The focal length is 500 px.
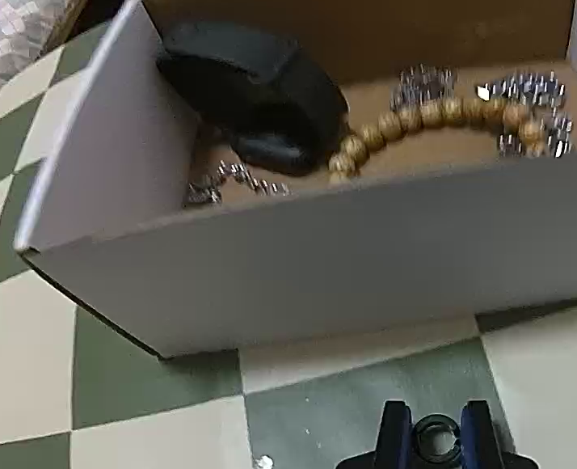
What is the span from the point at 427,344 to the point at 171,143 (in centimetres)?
12.2

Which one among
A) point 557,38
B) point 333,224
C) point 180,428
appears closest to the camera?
point 333,224

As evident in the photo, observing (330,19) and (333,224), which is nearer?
(333,224)

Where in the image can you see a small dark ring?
[435, 438]

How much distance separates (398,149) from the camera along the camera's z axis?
0.177 metres

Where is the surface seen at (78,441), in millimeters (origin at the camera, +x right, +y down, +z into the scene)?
(-81, 70, 158)

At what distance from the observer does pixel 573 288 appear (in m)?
0.121

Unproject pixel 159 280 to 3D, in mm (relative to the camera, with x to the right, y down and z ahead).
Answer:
(-32, 10, 118)

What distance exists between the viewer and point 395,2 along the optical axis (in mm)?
172

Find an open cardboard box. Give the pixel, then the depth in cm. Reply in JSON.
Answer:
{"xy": [397, 255], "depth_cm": 10.7}

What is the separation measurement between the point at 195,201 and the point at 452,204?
0.122 m

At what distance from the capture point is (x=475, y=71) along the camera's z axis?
7.46 inches

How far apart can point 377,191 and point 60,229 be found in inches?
3.32

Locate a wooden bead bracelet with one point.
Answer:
(429,125)

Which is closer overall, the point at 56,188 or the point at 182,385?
the point at 56,188

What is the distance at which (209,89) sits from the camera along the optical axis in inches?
6.97

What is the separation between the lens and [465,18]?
0.174m

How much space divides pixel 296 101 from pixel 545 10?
0.106m

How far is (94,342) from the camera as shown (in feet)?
0.583

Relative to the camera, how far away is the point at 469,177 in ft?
0.279
